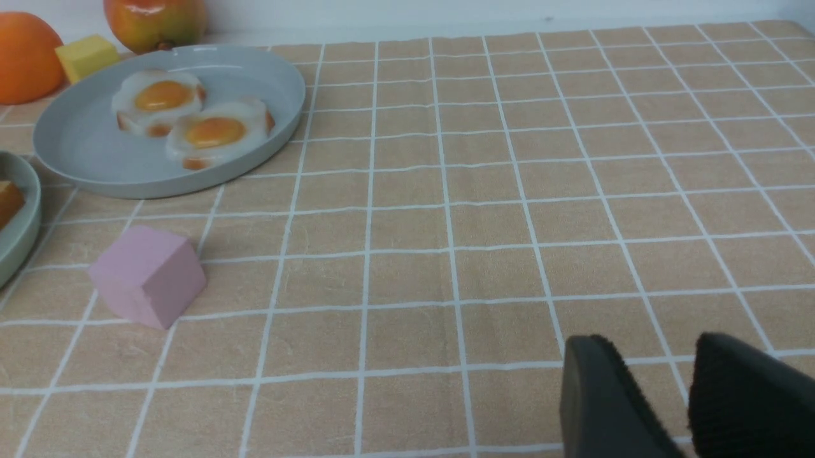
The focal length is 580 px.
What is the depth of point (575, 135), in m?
0.409
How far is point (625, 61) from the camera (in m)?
0.485
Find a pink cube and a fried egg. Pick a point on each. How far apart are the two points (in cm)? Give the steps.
Pink cube: pixel (148, 278), depth ≈ 27.2 cm
Fried egg: pixel (160, 96), depth ≈ 44.4 cm
Offset in the image plane ≈ 14.7 cm
Depth offset = 44.4 − 27.2 = 17.2 cm
Straight-line distance = √(offset in the image plane² + depth offset²) = √(14.7² + 17.2²) = 22.6 cm
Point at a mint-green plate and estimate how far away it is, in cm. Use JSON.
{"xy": [18, 234], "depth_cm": 34.2}
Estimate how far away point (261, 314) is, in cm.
29.7
